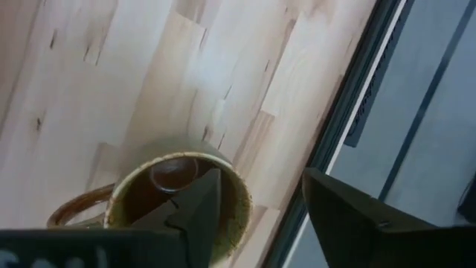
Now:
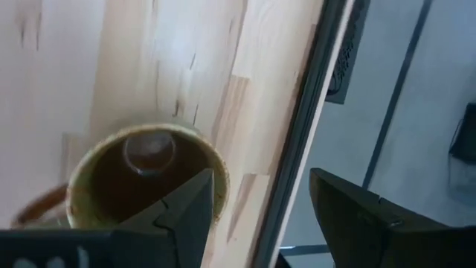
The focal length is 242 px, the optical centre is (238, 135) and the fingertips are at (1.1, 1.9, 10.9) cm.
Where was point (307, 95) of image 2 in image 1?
[327, 140]
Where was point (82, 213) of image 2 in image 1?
[115, 222]
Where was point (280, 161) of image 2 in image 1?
[292, 198]
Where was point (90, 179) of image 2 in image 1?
[126, 192]
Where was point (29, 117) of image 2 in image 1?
[73, 124]
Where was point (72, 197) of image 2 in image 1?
[112, 207]
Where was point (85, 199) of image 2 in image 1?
[119, 210]
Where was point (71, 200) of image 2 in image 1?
[110, 210]
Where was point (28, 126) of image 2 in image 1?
[71, 131]
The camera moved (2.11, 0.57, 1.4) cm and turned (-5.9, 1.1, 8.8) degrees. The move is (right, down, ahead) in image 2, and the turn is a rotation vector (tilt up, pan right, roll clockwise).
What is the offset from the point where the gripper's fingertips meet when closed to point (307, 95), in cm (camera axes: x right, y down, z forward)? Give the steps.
Match in image 1: (327, 140)
Lens distortion: small
Corrected for the turn = (327, 140) rotated by (5.9, -1.1, -8.8) degrees = (320, 102)
Parallax in x = 320 - 307 = 13 px
Pixels from centre = 320 - 238 = 82 px
Depth = (focal length * move right - pixels from centre * move ahead) / parallax = (242 * 2.11 - 82 * 1.4) / 13 = (510.62 - 114.8) / 13 = 395.82 / 13 = 30.4 cm
Right of the camera = (x - centre x) * depth / focal length = (307 - 238) * 30.4 / 242 = 8.7 cm
Down from the camera = (y - centre y) * depth / focal length = (95 - 135) * 30.4 / 242 = -5.0 cm
From the fingertips = (right, down, depth) - fingertips = (8.7, -5.0, 30.4) - (1.1, 1.9, 10.9) = (7.6, -6.9, 19.5) cm
Would the fingertips close on that exact spot? no
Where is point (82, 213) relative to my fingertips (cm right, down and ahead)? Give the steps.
Match in image 1: (115, 222)
Lens distortion: small
Corrected for the turn = (115, 222) rotated by (5.9, -1.1, -8.8) degrees = (126, 213)
Parallax in x = 126 - 82 = 44 px
Pixels from centre = 126 - 238 = -112 px
Depth = (focal length * move right - pixels from centre * move ahead) / parallax = (242 * 2.11 - (-112) * 1.4) / 44 = (510.62 - (-156.8)) / 44 = 667.42 / 44 = 15.2 cm
Right of the camera ≈ -10.0 cm
Down from the camera ≈ 4.9 cm
From the fingertips = (right, down, depth) - fingertips = (-10.0, 4.9, 15.2) - (1.1, 1.9, 10.9) = (-11.1, 3.0, 4.3) cm
Would the fingertips close on that exact spot? no
